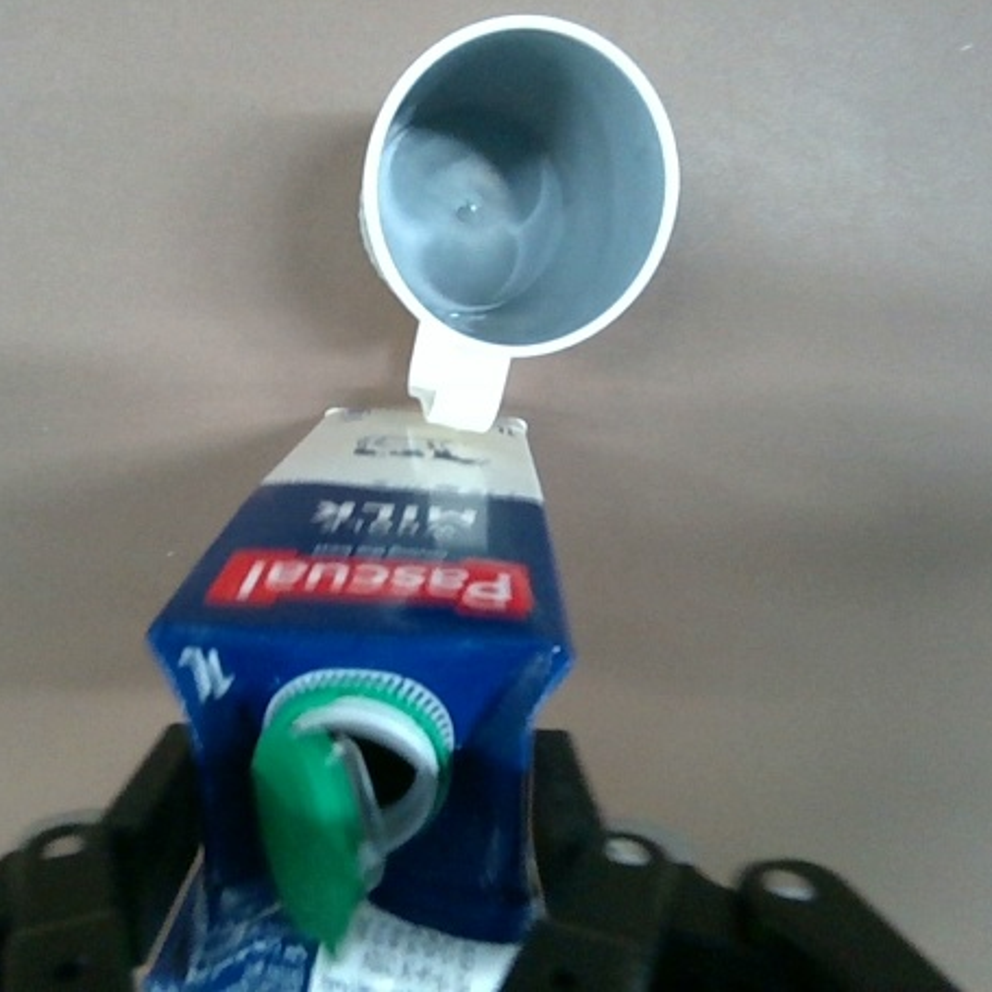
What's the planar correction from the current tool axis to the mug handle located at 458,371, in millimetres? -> 21 right and 85 up
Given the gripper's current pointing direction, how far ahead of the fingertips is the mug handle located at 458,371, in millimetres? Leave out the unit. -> 76
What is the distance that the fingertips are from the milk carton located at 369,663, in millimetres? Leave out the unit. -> 54
